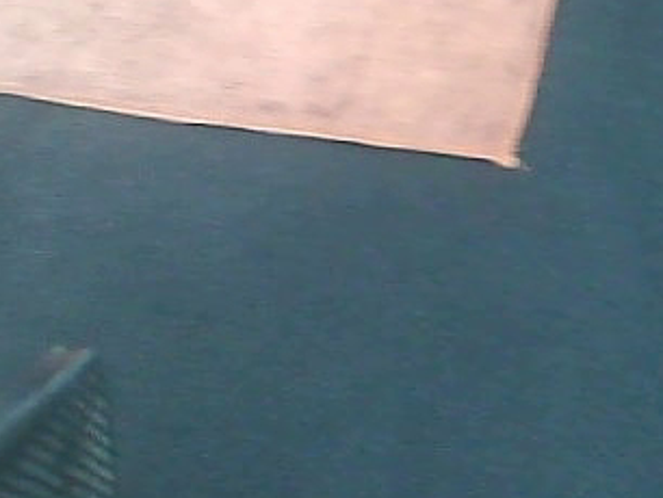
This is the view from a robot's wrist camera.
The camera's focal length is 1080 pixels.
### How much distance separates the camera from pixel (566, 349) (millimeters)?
~392 millimetres

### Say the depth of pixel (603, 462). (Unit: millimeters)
~367 millimetres

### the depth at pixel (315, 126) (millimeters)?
~466 millimetres

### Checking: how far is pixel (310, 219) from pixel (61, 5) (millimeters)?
~181 millimetres

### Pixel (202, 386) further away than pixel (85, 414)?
yes

